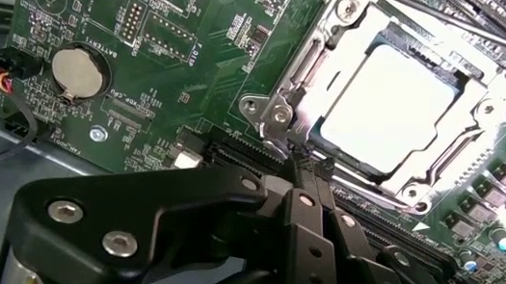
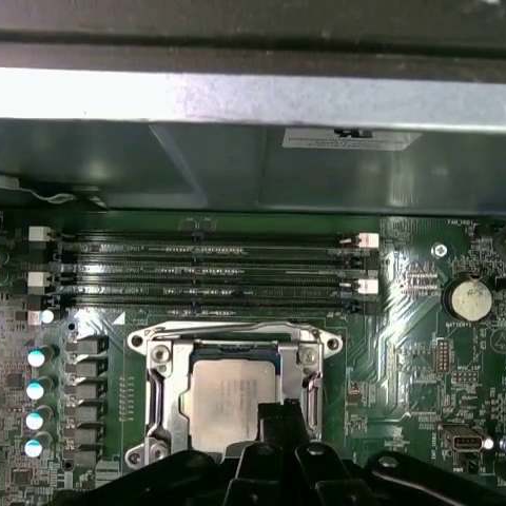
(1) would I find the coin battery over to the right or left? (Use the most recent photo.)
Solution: right
